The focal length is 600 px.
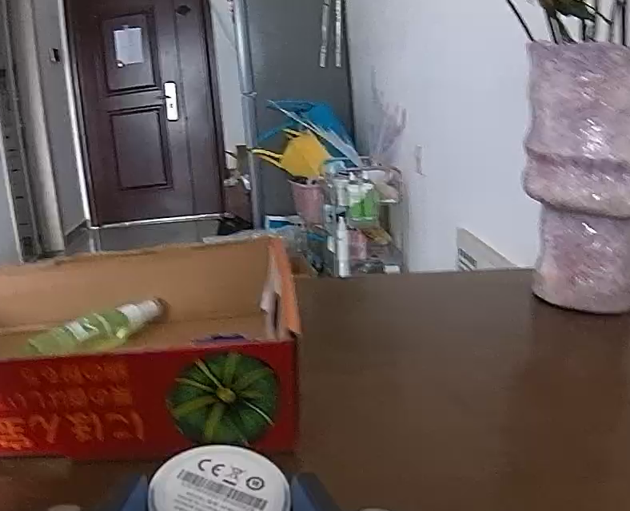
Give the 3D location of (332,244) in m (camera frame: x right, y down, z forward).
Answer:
(0.065, -0.039, 2.148)

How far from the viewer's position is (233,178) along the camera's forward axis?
4320 mm

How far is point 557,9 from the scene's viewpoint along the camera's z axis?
0.439 meters

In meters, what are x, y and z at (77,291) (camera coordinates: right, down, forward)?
(-0.209, 0.029, 0.500)

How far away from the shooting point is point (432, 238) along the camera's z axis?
1.784m

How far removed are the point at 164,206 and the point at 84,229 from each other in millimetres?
680

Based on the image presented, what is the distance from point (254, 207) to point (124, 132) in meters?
1.977

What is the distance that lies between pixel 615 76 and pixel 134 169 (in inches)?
179.41

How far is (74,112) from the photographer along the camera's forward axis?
445.5 centimetres

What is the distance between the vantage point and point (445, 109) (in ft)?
5.163

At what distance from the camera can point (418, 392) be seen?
381 mm

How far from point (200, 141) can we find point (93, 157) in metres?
0.883

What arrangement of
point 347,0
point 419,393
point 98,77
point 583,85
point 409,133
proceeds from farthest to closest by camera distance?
point 98,77, point 347,0, point 409,133, point 583,85, point 419,393

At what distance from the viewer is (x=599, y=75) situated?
444mm

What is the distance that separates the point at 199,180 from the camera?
4.720 meters

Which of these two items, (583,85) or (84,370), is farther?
(583,85)

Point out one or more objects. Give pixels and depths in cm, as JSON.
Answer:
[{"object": "green bottle", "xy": [98, 326], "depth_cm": 43.9}]

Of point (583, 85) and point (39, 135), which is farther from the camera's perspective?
point (39, 135)
